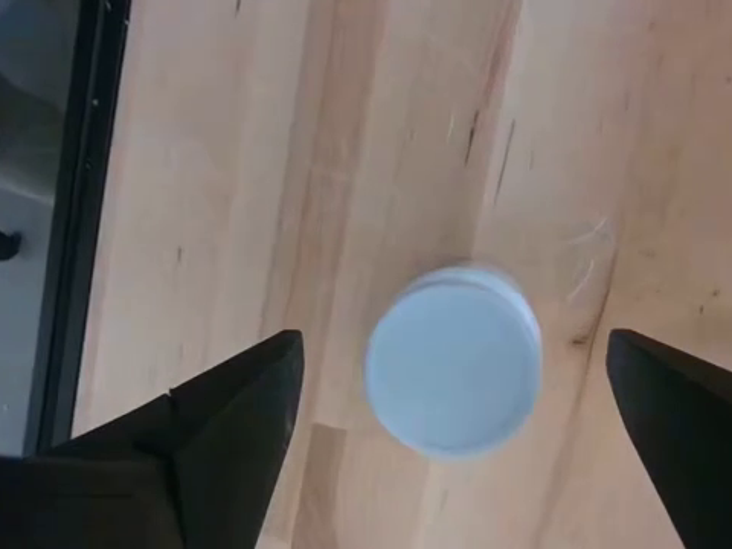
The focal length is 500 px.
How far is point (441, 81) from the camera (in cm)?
16.5
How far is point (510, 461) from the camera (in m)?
0.168
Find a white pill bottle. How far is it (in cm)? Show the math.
Position in the image: (453, 360)
Endpoints: (366, 361), (540, 361)
Size in pixels = 540 - 366 = 174 px
Physical size ≈ 3.5 cm
Depth = focal length × physical size / size in pixels = 500 × 3.5 / 174 = 10.1 cm
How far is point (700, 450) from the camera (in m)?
0.078
